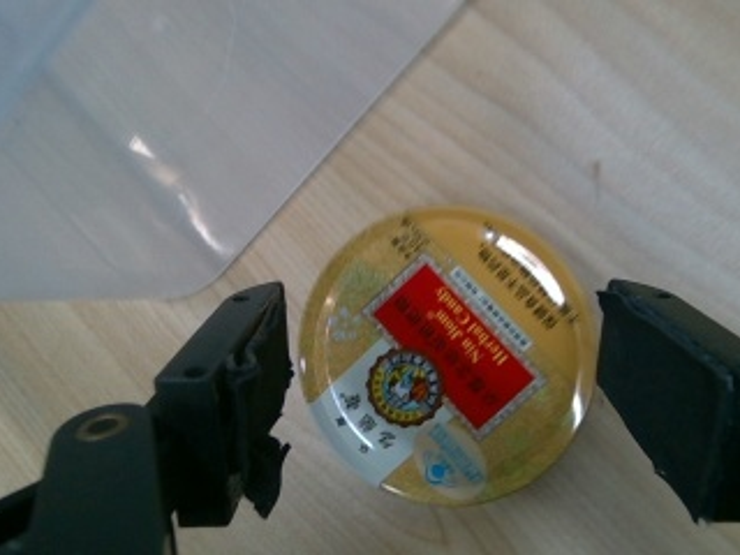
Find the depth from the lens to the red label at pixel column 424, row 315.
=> 0.116 m
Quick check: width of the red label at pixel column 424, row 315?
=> 0.014 m
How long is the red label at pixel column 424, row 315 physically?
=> 0.036 m
